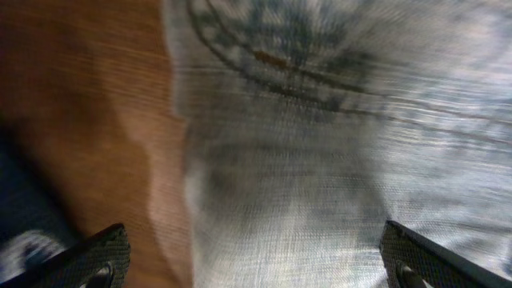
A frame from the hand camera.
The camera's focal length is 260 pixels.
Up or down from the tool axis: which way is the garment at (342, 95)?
up
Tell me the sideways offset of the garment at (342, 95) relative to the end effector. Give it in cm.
right by 3.8
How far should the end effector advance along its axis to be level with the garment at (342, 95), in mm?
41
